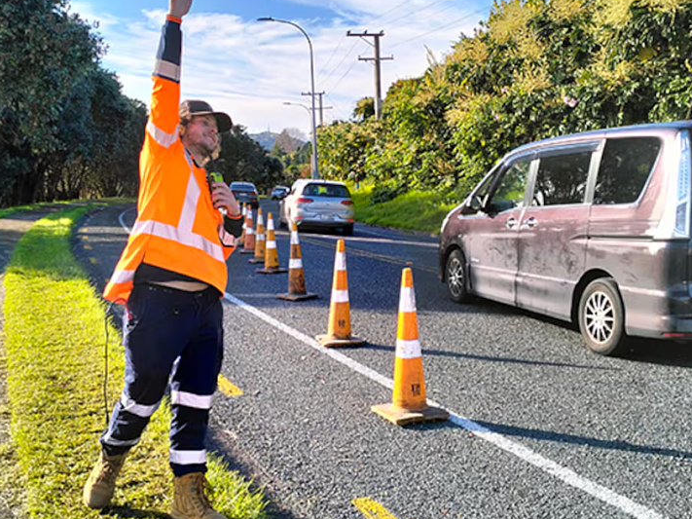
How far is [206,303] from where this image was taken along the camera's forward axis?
347 centimetres

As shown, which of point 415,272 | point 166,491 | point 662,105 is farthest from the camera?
point 662,105

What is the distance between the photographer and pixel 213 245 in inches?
136

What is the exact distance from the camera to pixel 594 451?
4.35 metres

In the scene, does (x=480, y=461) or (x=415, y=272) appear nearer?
(x=480, y=461)

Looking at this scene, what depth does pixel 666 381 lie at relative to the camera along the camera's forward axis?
227 inches

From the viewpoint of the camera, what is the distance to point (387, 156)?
3438 centimetres

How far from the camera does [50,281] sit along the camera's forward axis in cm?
1041

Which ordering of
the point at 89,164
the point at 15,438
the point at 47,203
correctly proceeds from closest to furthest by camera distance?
the point at 15,438 → the point at 47,203 → the point at 89,164

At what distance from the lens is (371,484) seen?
3.93 m

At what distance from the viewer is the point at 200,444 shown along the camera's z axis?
137 inches

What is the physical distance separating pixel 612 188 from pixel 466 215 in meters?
2.55

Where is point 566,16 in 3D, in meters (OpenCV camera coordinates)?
(6.65, -7.33, 22.91)

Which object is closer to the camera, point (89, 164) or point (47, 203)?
point (47, 203)

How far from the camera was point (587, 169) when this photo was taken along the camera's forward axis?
702 centimetres

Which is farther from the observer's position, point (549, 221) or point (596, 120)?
point (596, 120)

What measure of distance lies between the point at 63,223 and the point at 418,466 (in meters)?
22.0

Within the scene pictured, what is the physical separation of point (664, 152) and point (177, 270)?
171 inches

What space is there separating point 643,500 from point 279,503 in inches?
69.3

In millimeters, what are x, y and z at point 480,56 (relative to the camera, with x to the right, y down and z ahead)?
(4758, -7173, 26988)

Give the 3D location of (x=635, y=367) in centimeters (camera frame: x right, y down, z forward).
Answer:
(234, 87, 618)

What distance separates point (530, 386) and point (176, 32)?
3688 millimetres

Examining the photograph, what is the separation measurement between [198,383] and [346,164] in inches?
1621
